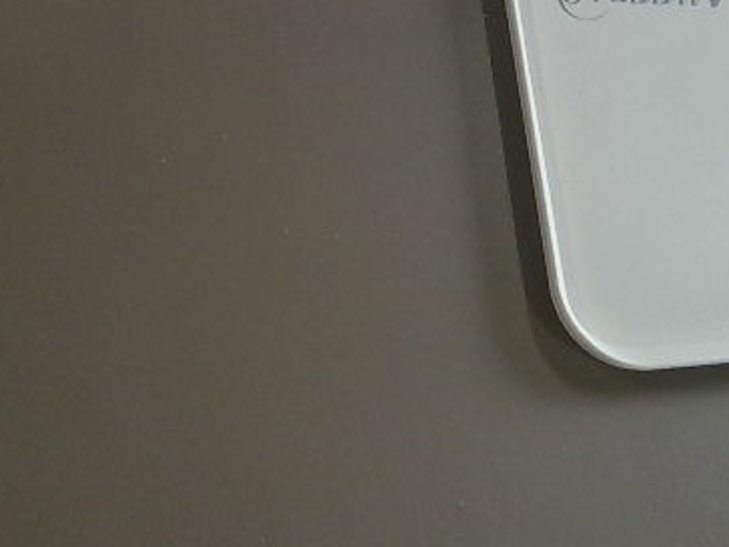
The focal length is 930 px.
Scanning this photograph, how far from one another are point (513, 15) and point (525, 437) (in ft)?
0.572

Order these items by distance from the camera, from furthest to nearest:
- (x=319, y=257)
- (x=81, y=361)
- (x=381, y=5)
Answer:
(x=381, y=5) > (x=319, y=257) > (x=81, y=361)

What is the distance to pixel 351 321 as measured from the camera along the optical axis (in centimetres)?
34.7

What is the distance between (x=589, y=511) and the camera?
34.6cm

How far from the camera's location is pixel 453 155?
0.372 metres

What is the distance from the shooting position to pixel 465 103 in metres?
0.380

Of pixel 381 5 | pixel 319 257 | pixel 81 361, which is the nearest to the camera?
pixel 81 361

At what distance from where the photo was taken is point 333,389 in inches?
13.34

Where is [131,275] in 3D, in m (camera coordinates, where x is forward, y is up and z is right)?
(0.335, 0.000, -0.081)

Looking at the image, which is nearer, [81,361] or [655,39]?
[81,361]

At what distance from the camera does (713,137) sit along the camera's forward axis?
15.76 inches

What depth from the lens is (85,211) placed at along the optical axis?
33.8 cm

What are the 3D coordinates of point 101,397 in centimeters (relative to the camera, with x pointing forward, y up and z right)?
(32.3, -4.1, -8.7)

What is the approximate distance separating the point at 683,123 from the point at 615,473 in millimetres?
156

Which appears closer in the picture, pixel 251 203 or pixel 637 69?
pixel 251 203

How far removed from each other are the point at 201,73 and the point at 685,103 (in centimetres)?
21.0

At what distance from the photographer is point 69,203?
33.7 cm

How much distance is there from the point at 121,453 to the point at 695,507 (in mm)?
211

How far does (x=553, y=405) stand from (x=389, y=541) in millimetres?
79

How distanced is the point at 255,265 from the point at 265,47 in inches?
3.54

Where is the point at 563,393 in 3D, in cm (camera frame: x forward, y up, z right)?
(35.6, -4.6, 7.6)

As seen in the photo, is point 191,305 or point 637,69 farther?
point 637,69

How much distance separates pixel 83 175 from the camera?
341 millimetres
